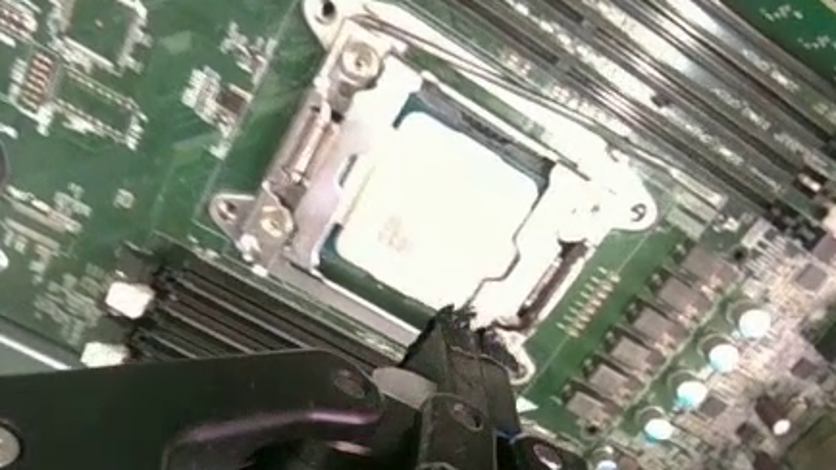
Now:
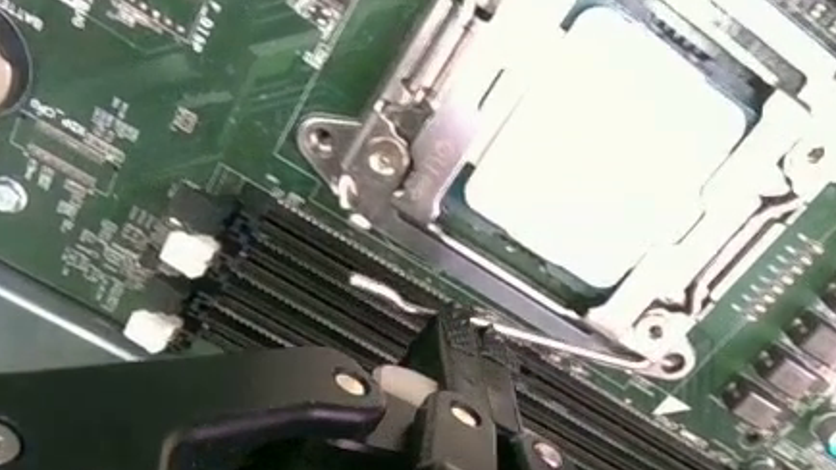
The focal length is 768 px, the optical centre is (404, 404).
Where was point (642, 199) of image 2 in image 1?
[469, 246]
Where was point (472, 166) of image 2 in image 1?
[341, 226]
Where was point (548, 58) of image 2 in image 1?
[386, 147]
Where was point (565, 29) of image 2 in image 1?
[395, 127]
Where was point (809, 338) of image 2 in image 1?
[616, 347]
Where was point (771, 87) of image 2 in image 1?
[553, 162]
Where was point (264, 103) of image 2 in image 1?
[183, 184]
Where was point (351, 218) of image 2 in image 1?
[254, 267]
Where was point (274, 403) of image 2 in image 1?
on the gripper
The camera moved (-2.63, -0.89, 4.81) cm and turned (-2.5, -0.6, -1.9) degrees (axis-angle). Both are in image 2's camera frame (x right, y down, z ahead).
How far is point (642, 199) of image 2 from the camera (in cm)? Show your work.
Match in image 1: (469, 246)
Lens distortion: small
Without the rotation = (469, 246) rotated by (2.5, 0.6, 1.9) degrees = (484, 213)
Disparity in x = 484 - 642 = -158 px
Pixels from centre = 484 - 404 = 80 px
Depth = (focal length * move right - pixels from centre * move ahead) / disparity = (768 * (-2.63) - 80 * 4.81) / (-158) = (-2019.84 - 384.8) / (-158) = -2404.64 / (-158) = 15.2 cm
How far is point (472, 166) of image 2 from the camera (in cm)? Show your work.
Match in image 1: (341, 226)
Lens distortion: small
Without the rotation = (341, 226) rotated by (2.5, 0.6, 1.9) degrees = (355, 189)
Disparity in x = 355 - 472 = -117 px
Pixels from centre = 355 - 404 = -49 px
Depth = (focal length * move right - pixels from centre * move ahead) / disparity = (768 * (-2.63) - (-49) * 4.81) / (-117) = (-2019.84 - (-235.69)) / (-117) = -1784.15 / (-117) = 15.2 cm
